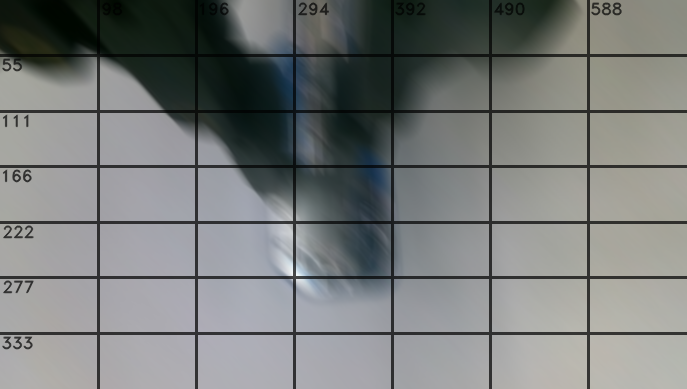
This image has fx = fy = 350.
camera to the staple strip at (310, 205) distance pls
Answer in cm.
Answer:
approx. 10.0 centimetres
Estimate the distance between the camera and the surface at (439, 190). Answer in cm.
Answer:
approx. 18.9 centimetres
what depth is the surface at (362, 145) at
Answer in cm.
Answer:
approx. 7.6 centimetres
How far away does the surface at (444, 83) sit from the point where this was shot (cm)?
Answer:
approx. 19.6 centimetres
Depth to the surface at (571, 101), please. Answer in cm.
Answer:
approx. 19.5 centimetres
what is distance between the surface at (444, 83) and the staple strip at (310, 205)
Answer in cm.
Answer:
approx. 13.3 centimetres
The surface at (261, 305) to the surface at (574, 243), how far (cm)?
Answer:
approx. 16.7 centimetres
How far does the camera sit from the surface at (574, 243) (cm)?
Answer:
approx. 18.5 centimetres
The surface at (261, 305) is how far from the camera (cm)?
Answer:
approx. 18.1 centimetres
